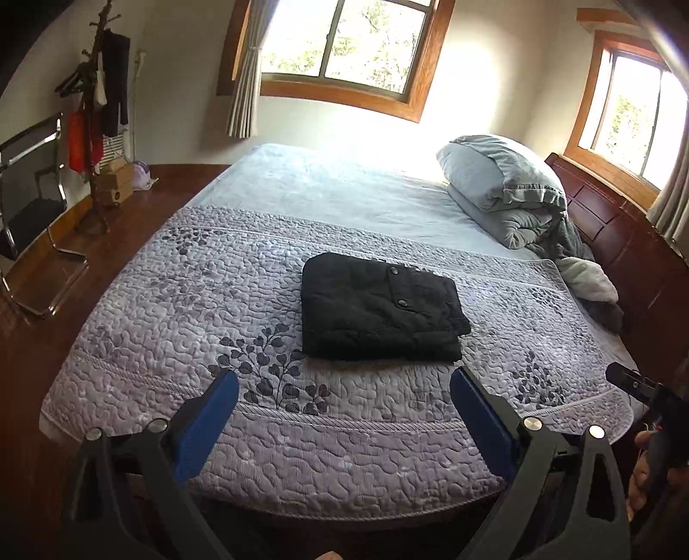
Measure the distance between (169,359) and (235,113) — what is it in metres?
1.941

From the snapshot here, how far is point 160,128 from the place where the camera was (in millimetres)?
1599

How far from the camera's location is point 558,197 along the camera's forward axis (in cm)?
91.4

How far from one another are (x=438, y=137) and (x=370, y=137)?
0.589 meters

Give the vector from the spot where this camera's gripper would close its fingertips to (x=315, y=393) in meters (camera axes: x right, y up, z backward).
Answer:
(-0.044, -0.122, -0.259)

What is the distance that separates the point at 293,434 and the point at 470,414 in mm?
308

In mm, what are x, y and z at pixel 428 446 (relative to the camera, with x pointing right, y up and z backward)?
(136, -248, -358)

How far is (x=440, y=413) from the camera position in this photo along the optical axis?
40.8cm

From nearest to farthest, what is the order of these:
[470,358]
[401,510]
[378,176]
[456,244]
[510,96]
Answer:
[401,510] → [470,358] → [456,244] → [378,176] → [510,96]

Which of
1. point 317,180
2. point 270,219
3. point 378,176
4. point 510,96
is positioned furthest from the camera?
point 510,96

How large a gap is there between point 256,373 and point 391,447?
239 mm

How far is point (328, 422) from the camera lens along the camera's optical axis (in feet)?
1.182

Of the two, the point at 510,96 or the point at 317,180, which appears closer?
the point at 317,180

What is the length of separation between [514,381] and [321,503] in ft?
1.555

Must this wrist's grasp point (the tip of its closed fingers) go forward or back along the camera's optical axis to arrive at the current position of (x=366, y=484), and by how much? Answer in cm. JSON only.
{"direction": "forward", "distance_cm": 16.5}

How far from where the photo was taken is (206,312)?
1.471ft

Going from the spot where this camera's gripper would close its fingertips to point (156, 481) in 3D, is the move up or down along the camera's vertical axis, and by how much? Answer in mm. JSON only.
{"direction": "down", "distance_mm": 19}

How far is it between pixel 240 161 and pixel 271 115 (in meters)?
0.928

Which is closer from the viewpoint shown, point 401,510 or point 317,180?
point 401,510

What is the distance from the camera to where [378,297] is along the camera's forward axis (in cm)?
49.4

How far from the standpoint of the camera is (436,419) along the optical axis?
0.397 m

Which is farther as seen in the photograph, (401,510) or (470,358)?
(470,358)

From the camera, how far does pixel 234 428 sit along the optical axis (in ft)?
1.036

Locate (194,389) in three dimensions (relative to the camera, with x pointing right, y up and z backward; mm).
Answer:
(-230, -148, -339)

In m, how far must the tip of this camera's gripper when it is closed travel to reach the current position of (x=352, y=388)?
0.304

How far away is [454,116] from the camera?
5.677 ft

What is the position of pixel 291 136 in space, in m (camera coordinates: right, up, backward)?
(-0.423, 1.261, -1.839)
